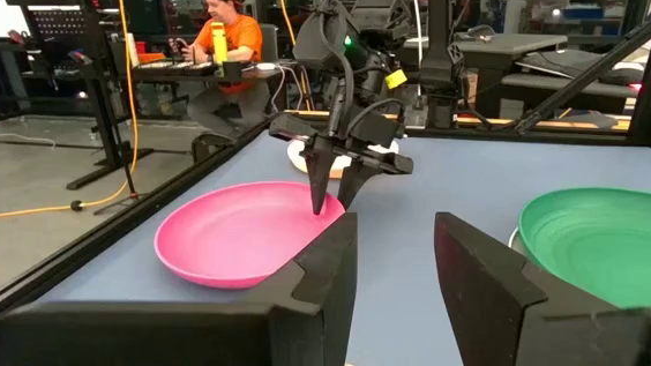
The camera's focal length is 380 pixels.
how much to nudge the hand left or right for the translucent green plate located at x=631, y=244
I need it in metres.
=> 0.270 metres right
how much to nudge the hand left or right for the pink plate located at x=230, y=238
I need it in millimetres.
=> 153 millimetres left
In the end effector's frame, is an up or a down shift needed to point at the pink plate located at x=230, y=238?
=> down
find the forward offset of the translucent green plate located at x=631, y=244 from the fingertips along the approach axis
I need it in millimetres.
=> 234 millimetres
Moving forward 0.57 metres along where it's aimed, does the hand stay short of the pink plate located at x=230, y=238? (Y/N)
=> N
